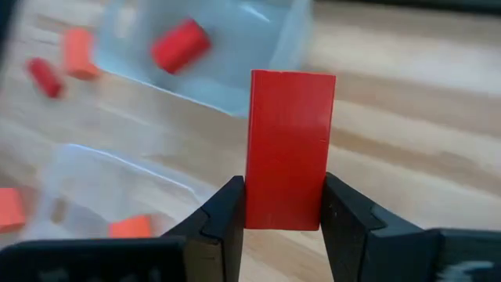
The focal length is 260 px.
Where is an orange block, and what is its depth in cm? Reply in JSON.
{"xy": [81, 69], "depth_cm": 34.0}
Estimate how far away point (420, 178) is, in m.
0.225
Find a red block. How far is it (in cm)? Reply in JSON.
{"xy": [291, 95], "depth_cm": 9.3}
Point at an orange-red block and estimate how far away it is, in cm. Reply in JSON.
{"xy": [133, 227], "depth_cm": 28.4}
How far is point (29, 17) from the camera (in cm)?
43.0
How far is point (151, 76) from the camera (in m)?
0.323
